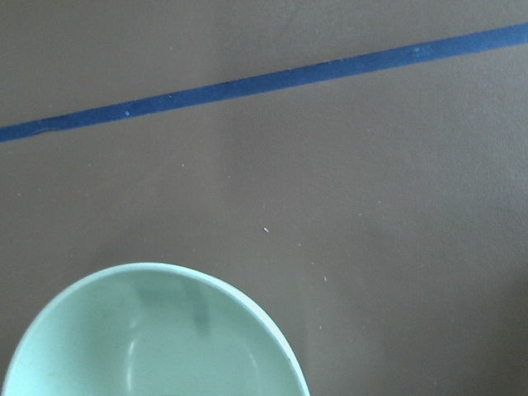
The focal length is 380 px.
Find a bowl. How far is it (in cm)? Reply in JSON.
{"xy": [145, 329], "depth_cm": 19.8}
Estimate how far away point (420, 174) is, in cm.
19.2
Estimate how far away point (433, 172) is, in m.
0.191
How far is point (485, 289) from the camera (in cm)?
18.2
